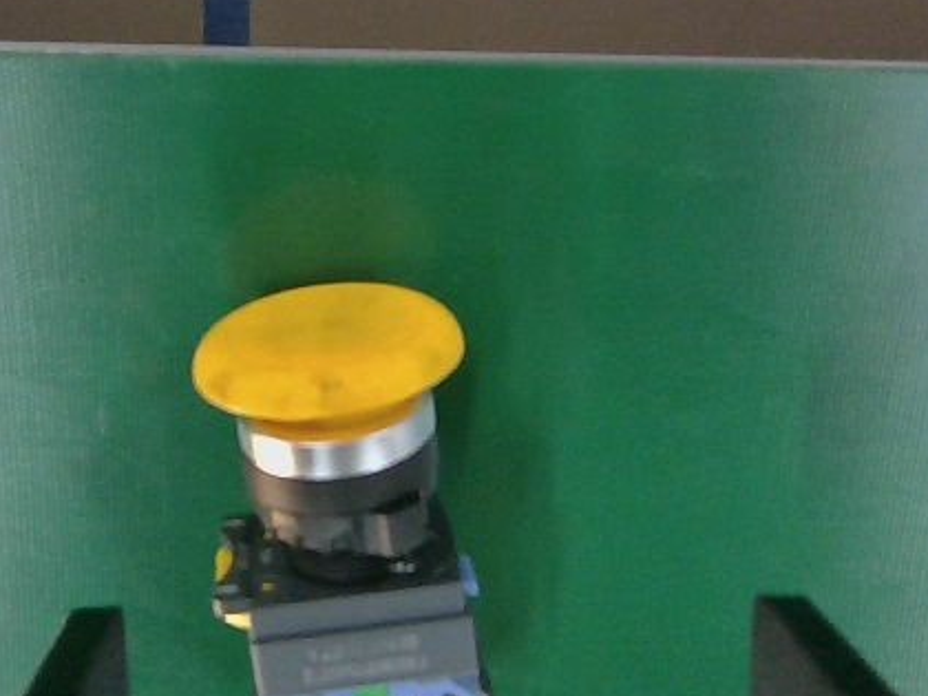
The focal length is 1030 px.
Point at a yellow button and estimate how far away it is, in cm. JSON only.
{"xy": [319, 361], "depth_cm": 15.2}
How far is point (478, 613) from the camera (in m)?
0.18
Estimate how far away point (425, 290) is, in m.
0.17
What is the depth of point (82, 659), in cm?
12.9
